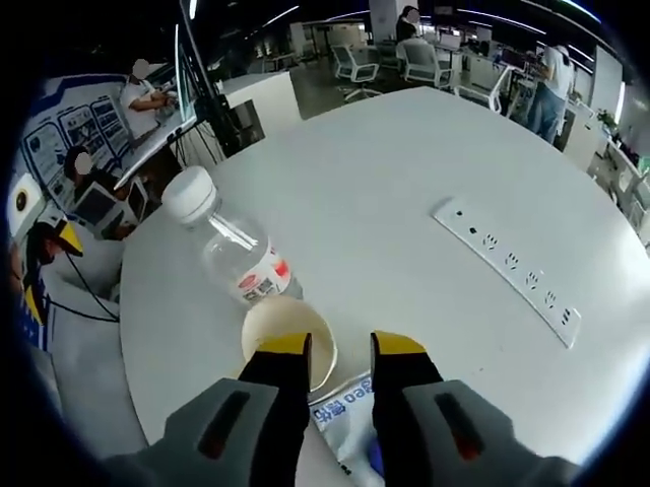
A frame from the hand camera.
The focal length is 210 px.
how far away is the spot at <349, 257> from the spot at <339, 106>
Report lengths in inches. No need to be exact. Tell me briefly. Just about 118 inches.
How far off is the spot at <308, 140> from the spot at <318, 73> in inches? No need to be exact. Tell me briefly. Around 188 inches.
From the camera's viewpoint, is the spot at <363, 79> closer in than the spot at <308, 140>? Yes or no? No.
